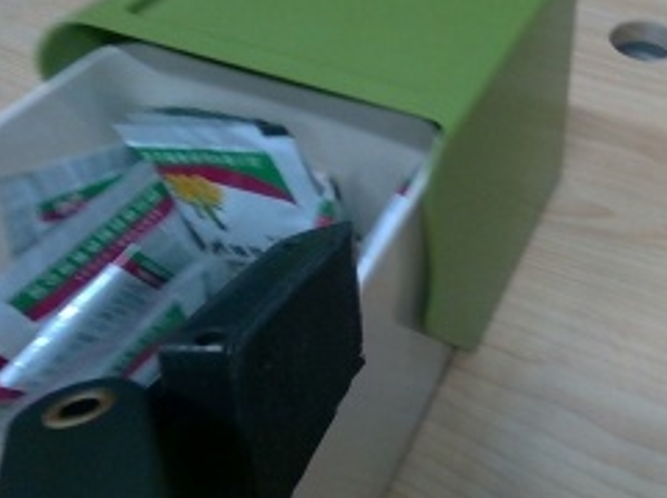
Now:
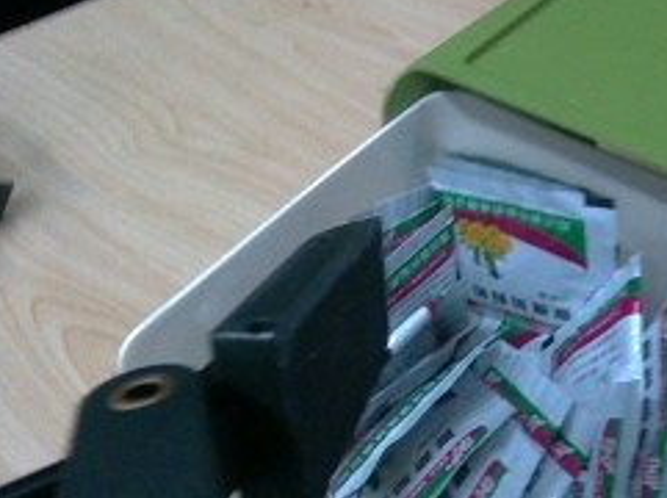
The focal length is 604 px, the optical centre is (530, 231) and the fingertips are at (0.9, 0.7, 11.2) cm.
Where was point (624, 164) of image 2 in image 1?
[295, 91]
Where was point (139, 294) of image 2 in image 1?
out of view
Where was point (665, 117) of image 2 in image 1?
[336, 40]
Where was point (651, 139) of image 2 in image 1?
[307, 60]
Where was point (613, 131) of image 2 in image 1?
[269, 57]
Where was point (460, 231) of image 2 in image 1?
[172, 186]
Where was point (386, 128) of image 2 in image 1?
[46, 89]
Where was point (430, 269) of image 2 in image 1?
[141, 230]
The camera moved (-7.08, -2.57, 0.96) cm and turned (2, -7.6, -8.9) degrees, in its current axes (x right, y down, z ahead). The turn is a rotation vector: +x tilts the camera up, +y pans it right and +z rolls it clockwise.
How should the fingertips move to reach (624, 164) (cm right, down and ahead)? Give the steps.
In image 1: (295, 91)
Lens distortion: small
With the camera's turn undone = (295, 91) rotated by (-2, 7.6, 8.9) degrees = (406, 91)
Disparity in x = 406 - 624 = -218 px
Pixels from centre = 406 - 530 = -124 px
Depth = (focal length × move right - pixels from centre × move ahead) / disparity = (604 × (-7.08) - (-124) × 0.96) / (-218) = (-4276.32 - (-119.04)) / (-218) = -4157.28 / (-218) = 19.1 cm
Right of the camera = (x - centre x) × depth / focal length = (624 - 530) × 19.1 / 604 = 3.0 cm
Down from the camera = (y - centre y) × depth / focal length = (164 - 231) × 19.1 / 604 = -2.1 cm
From the fingertips = (right, down, depth) - fingertips = (3.0, -2.1, 19.1) - (0.9, 0.7, 11.2) = (2.1, -2.8, 7.9) cm
Would the fingertips close on that exact spot? no
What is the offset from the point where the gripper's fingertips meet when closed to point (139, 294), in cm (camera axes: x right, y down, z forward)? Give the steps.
In image 1: out of view, so can't triangulate
Depth by eye ≈ 29.2 cm
Right of the camera ≈ -19.1 cm
Down from the camera ≈ 3.1 cm
From the fingertips = (right, down, depth) - fingertips = (-19.1, 3.1, 29.2) - (0.9, 0.7, 11.2) = (-20.0, 2.4, 18.0) cm
Would the fingertips close on that exact spot? no
